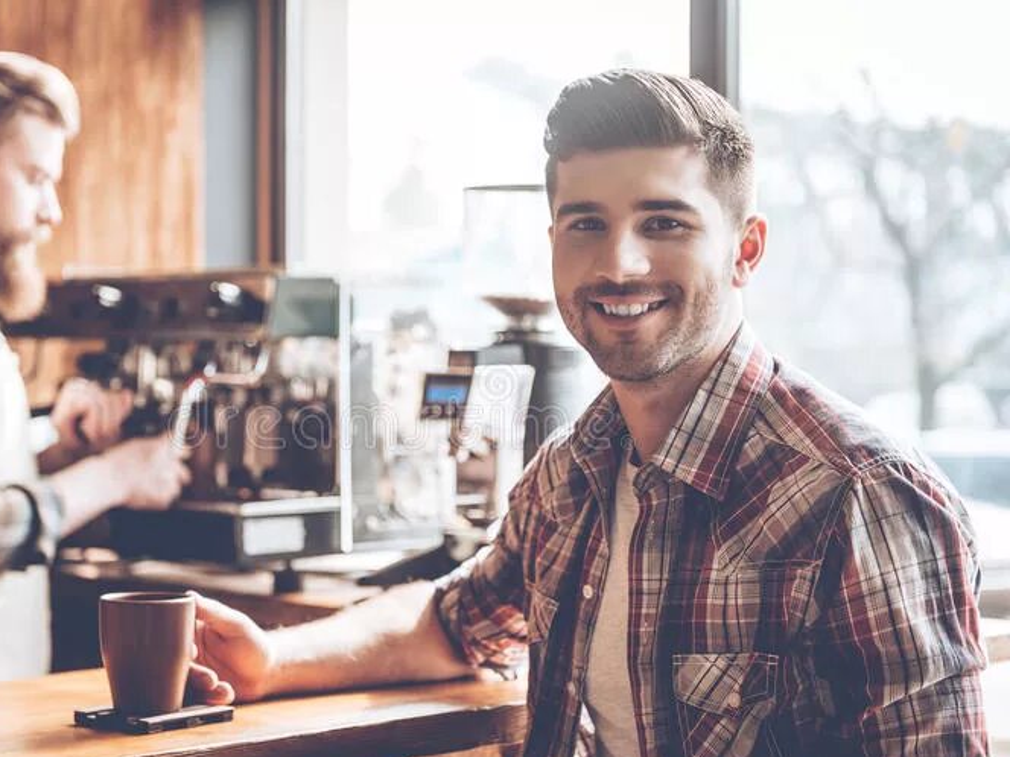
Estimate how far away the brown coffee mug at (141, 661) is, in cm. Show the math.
Edge pixels: (146, 591), (146, 716)
Physical span ≈ 12.8 cm
Apparent span = 716 - 591 = 125 px
Focal length ≈ 1500 px
Depth = focal length * physical span / apparent span = 1500 * 12.8 / 125 = 153.6 cm
